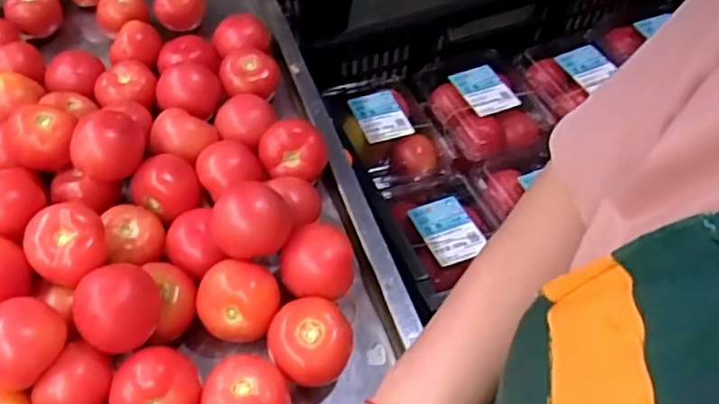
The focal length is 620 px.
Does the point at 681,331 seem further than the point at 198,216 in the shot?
No

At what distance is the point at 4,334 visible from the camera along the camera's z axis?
411 millimetres

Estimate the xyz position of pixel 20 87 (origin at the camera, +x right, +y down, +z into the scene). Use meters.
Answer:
(-0.366, -0.124, 0.613)

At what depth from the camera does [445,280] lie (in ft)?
2.204

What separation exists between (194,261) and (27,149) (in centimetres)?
19.6

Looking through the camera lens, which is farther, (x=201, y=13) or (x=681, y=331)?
(x=201, y=13)

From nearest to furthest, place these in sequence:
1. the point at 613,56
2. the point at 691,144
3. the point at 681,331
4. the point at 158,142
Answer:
the point at 681,331 → the point at 691,144 → the point at 158,142 → the point at 613,56

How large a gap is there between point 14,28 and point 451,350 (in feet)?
2.098

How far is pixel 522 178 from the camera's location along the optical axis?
2.468 ft

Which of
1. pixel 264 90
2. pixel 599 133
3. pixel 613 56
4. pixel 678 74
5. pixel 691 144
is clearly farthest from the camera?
pixel 613 56

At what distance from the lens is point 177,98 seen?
0.632 meters

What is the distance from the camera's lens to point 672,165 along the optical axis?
248mm

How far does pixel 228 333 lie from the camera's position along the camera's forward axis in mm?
500

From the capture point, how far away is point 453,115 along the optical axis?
2.692 ft

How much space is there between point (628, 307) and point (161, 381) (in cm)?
32.9

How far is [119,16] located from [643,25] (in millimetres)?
688

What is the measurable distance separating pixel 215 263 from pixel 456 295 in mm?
213

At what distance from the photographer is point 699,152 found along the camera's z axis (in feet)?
0.783

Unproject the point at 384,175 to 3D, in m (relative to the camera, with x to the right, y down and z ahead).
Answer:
(0.025, -0.033, 0.774)

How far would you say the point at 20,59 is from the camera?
64.5 centimetres

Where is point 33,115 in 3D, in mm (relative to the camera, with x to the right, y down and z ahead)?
(-305, -81, 533)

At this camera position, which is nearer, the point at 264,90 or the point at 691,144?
the point at 691,144

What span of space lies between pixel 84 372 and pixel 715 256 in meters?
0.406
